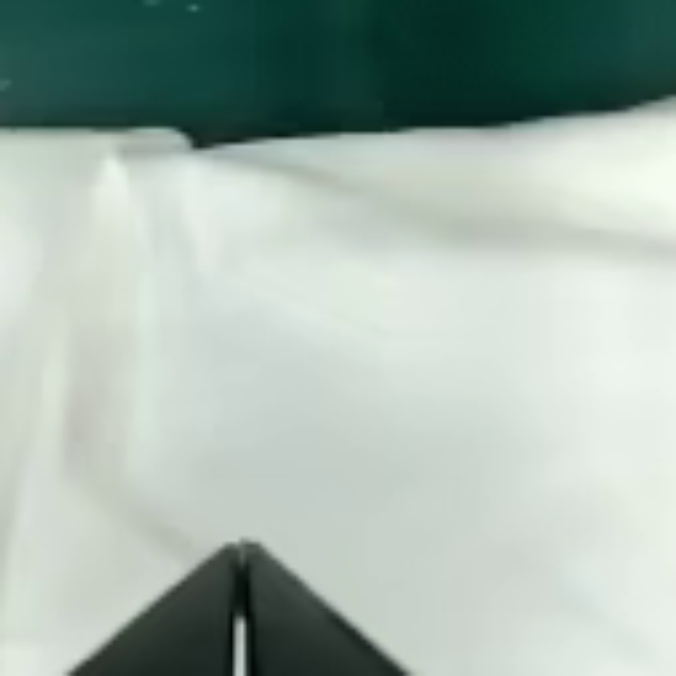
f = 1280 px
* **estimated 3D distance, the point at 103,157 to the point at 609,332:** 10.3 centimeters
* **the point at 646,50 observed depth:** 25.9 centimeters
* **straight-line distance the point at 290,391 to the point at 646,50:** 9.8 centimeters
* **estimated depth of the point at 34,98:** 24.6 centimeters
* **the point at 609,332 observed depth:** 24.8 centimeters
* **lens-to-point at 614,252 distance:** 24.8 centimeters
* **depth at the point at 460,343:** 24.6 centimeters
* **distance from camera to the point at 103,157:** 24.6 centimeters
